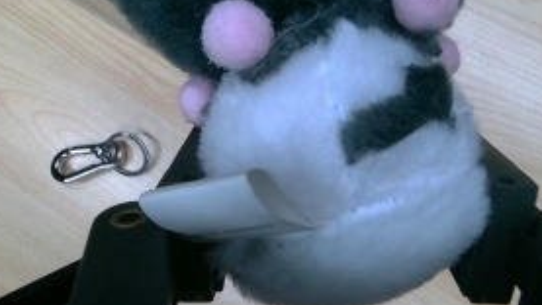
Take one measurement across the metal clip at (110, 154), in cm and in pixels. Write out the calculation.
Real span ~ 6.1 cm
Endpoints: (54, 161), (147, 151)
Span in the image = sqrt((147 - 54)**2 + (161 - 151)**2) = 94 px
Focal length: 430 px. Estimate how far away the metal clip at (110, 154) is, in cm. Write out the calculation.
Depth = focal length * real span / span in the image = 430 * 6.1 / 94 = 27.9 cm
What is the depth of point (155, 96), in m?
0.274
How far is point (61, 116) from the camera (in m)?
0.279
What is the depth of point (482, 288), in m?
0.082
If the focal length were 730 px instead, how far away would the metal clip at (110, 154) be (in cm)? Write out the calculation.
Depth = focal length * real span / span in the image = 730 * 6.1 / 94 = 47.4 cm
